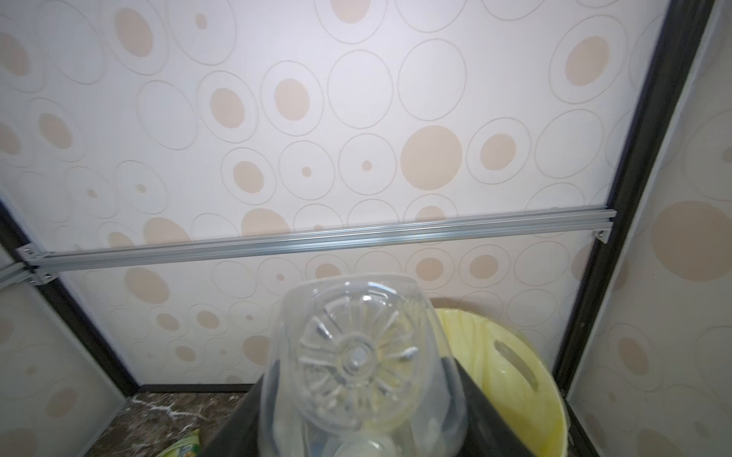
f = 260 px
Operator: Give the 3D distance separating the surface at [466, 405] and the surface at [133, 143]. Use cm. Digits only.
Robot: 62.9
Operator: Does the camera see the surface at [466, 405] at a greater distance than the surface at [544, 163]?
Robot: no
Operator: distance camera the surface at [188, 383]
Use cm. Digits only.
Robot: 76.6
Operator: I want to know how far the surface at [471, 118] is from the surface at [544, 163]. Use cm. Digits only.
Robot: 15.1
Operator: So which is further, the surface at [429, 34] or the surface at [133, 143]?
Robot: surface at [133, 143]
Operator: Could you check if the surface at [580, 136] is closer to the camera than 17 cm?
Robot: no
